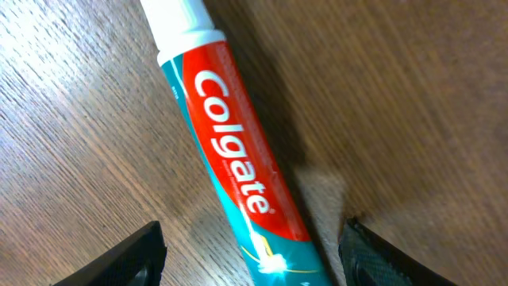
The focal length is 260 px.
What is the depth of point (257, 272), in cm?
9.2
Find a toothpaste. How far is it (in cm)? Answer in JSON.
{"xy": [194, 59], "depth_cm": 7.4}
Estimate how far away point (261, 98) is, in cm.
9.4
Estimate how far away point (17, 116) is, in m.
0.104
